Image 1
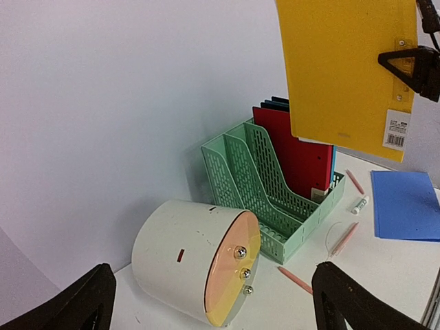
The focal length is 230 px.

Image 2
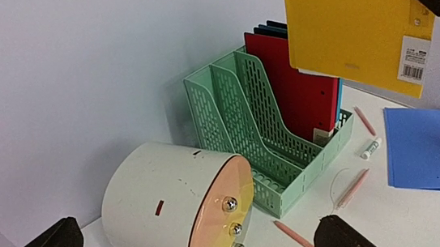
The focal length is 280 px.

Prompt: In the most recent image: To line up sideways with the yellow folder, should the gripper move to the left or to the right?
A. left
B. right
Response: B

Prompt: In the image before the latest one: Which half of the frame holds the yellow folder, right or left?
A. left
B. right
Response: B

